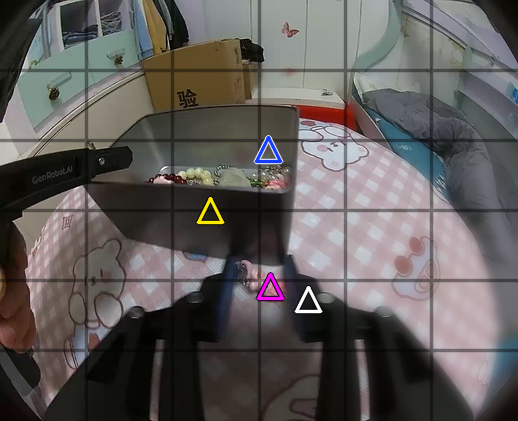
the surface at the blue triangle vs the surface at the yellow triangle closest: surface at the yellow triangle
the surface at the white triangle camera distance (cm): 8.1
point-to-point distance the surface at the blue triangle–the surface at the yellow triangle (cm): 9.7
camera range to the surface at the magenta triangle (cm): 11.4
